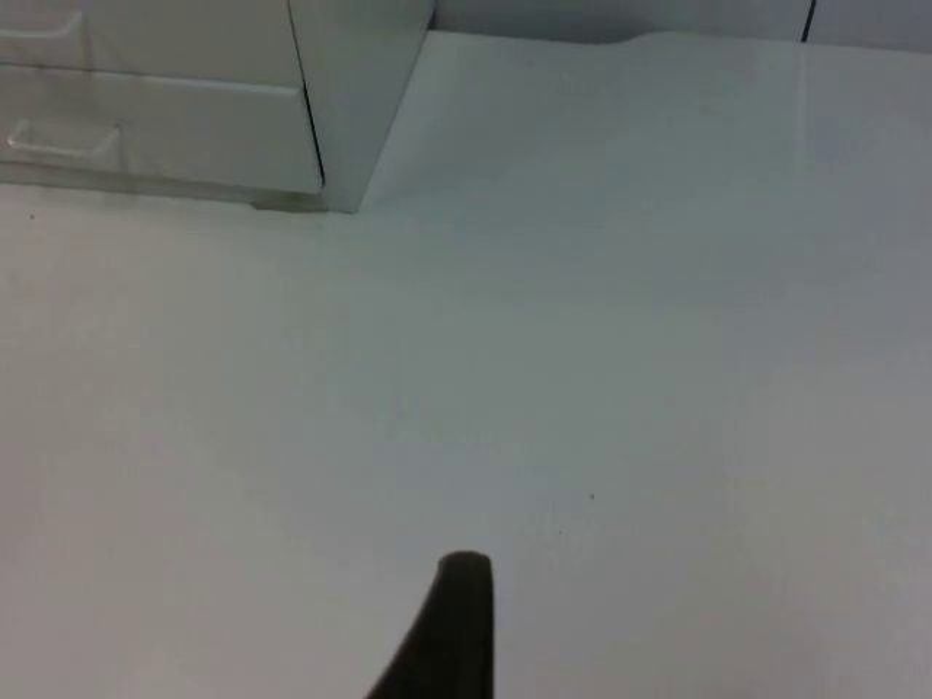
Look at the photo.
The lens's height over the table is 14.8 in.
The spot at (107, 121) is 2.6 in above the table.
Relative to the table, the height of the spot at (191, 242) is 0.0 in.
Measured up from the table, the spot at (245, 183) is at 1.1 in.
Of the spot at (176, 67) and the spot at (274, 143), the spot at (274, 143) is lower.
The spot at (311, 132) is 2.7 in above the table.
